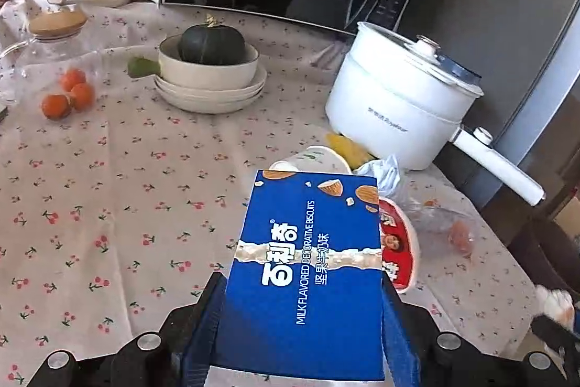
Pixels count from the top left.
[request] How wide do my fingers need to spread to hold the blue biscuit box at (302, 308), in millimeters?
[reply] About 54 mm across.
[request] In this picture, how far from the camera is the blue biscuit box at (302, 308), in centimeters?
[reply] Maybe 10.3 cm.
